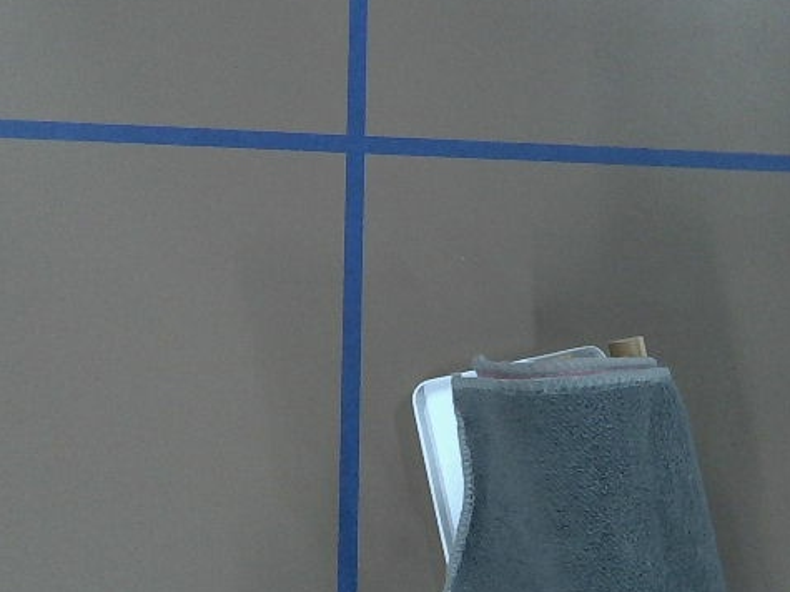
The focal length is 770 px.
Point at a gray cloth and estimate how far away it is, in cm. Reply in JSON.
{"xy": [587, 564], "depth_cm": 27.3}
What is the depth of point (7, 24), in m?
0.41
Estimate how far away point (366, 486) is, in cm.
39.7
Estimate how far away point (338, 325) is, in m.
0.41
